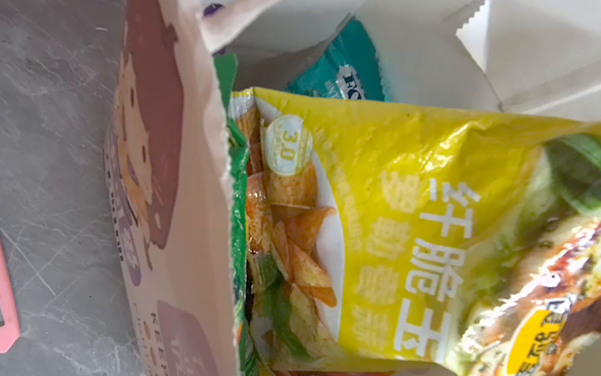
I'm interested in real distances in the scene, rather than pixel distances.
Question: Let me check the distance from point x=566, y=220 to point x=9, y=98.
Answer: around 33.8cm

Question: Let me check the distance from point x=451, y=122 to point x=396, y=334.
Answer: around 6.4cm

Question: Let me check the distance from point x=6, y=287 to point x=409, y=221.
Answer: around 27.7cm

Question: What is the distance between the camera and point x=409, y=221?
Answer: around 14.0cm

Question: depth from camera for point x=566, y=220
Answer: around 12.8cm

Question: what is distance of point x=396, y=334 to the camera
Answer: around 14.1cm

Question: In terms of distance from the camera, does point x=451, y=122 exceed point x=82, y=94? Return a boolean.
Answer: false

